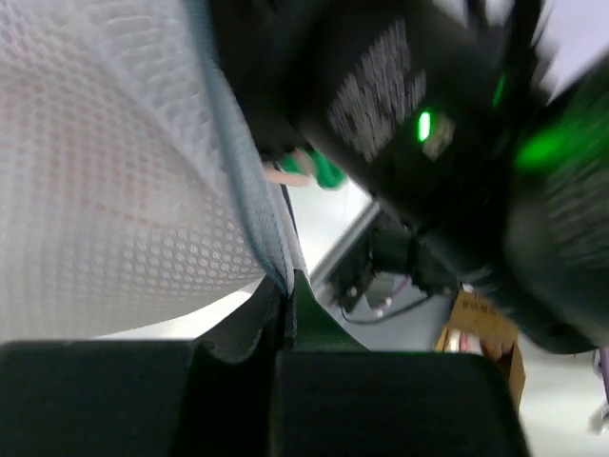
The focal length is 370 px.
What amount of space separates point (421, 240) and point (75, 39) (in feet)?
0.450

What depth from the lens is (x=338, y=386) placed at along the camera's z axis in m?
0.031

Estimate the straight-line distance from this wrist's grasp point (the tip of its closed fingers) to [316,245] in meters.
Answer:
0.286

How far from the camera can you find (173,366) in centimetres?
3.3

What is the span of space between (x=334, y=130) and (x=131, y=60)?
81 mm

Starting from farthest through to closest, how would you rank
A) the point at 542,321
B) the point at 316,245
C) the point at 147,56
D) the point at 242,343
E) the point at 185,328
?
the point at 316,245 > the point at 185,328 > the point at 147,56 > the point at 542,321 > the point at 242,343

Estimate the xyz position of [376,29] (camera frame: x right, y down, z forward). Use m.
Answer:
(0.019, -0.052, 0.095)

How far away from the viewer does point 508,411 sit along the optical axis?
0.100 feet

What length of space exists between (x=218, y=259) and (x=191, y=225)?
1.7 centimetres

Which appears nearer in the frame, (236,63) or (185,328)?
(236,63)

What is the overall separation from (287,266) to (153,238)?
0.059 m

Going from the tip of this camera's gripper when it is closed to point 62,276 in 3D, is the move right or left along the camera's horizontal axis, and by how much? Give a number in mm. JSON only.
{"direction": "left", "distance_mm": 84}

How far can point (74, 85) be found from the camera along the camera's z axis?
0.441 feet

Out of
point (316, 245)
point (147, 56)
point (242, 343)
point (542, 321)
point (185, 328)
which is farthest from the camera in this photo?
point (316, 245)

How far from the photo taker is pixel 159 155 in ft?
0.465

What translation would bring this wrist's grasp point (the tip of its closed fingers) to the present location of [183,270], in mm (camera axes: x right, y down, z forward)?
(-43, -1, 2)

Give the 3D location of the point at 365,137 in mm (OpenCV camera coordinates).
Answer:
(18, -26, 105)

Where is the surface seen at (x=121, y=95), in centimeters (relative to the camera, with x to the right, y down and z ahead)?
(-6.7, -5.0, 13.6)

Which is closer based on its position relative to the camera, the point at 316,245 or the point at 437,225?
the point at 437,225

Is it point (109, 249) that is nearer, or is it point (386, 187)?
point (386, 187)

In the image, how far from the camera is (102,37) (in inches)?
5.15

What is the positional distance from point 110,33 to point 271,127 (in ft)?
0.226

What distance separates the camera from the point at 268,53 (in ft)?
0.340

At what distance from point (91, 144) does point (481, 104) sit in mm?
135

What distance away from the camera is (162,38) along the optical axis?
133 millimetres

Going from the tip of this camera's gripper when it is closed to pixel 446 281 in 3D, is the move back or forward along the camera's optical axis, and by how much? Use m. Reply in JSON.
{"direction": "forward", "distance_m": 0.280}

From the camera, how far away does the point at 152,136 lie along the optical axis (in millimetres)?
140
